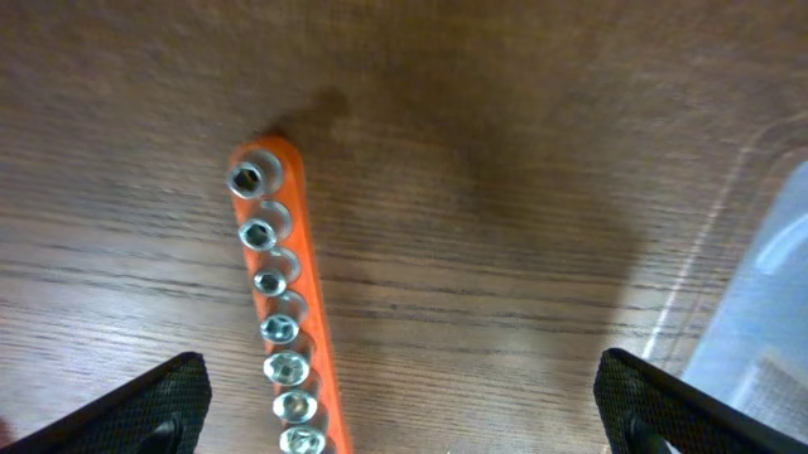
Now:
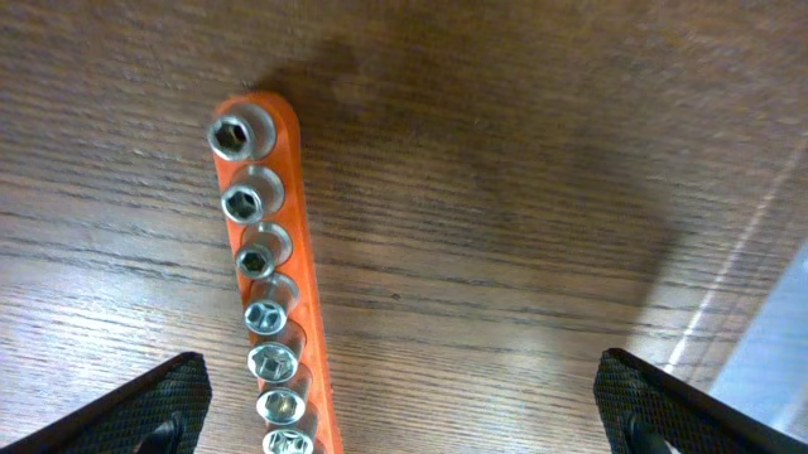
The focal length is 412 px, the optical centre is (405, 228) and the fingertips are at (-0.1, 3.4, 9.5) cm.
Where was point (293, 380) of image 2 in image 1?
[305, 383]
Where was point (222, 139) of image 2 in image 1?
[240, 182]
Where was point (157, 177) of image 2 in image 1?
[183, 211]
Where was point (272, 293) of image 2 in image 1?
[285, 308]
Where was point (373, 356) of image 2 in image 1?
[375, 361]
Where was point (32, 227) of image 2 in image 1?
[78, 258]
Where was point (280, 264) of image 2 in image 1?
[291, 283]
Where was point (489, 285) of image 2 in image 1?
[476, 294]
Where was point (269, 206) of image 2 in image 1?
[280, 234]
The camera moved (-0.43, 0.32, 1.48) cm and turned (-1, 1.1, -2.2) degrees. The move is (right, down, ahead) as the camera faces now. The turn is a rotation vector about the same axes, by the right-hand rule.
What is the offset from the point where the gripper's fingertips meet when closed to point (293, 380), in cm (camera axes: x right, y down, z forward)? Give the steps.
In image 1: (305, 383)
Lens distortion: small
With the camera's turn undone = (305, 383) rotated by (1, -1.1, 2.2) degrees = (292, 372)
Disparity in y = 372 - 380 = -8 px, too small to triangulate
Depth ≈ 9.9 cm
Right of the camera = (x - centre x) · depth / focal length = (293 - 405) · 9.9 / 412 = -2.7 cm
Down from the camera = (y - centre y) · depth / focal length = (380 - 228) · 9.9 / 412 = 3.7 cm
From the fingertips = (right, down, depth) - fingertips = (-2.7, 3.7, 9.9) - (-0.1, 3.4, 9.5) = (-2.6, 0.3, 0.4) cm
Between the fingers? maybe
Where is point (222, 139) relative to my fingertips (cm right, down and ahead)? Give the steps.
In image 1: (240, 182)
Lens distortion: small
With the camera's turn undone = (240, 182) rotated by (1, -1.1, 2.2) degrees = (232, 168)
Disparity in y = 168 - 139 = 29 px
Pixels from centre = 168 - 228 = -60 px
Depth = (focal length · move down - pixels from centre · move ahead) / disparity = (412 · 0.32 - (-60) · 1.48) / 29 = (131.84 - (-88.8)) / 29 = 220.64 / 29 = 7.6 cm
Right of the camera = (x - centre x) · depth / focal length = (222 - 405) · 7.6 / 412 = -3.4 cm
Down from the camera = (y - centre y) · depth / focal length = (139 - 228) · 7.6 / 412 = -1.6 cm
From the fingertips = (right, down, depth) - fingertips = (-3.4, -1.6, 7.6) - (-0.1, 3.4, 9.5) = (-3.3, -5.0, -1.9) cm
Between the fingers? no
